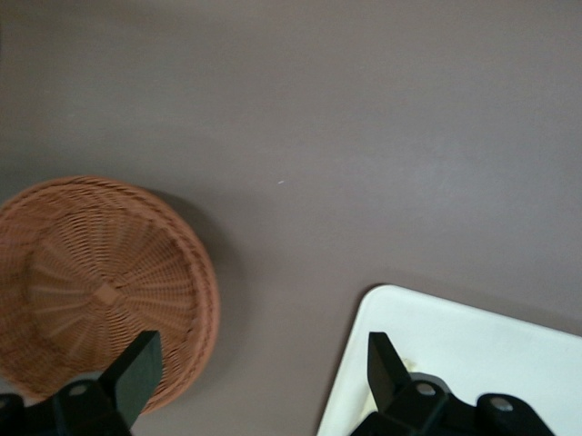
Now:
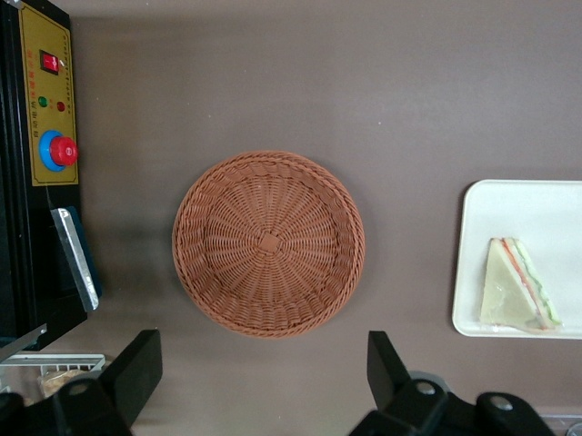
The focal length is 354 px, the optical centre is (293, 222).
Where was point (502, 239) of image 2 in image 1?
hidden
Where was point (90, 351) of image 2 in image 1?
out of view
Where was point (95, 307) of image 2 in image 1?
out of view
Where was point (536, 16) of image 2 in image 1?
[493, 108]
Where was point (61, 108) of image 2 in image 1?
out of view
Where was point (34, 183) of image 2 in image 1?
out of view
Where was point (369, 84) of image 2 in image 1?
[278, 132]
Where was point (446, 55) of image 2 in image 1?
[379, 122]
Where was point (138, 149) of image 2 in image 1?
out of view
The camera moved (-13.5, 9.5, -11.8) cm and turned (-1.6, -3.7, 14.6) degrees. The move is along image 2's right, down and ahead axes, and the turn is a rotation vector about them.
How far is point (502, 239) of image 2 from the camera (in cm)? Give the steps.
In image 1: hidden, so can't triangulate
Estimated depth ≈ 57.1 cm
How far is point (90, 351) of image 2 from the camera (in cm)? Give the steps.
In image 1: out of view, so can't triangulate
Estimated depth ≈ 63.8 cm
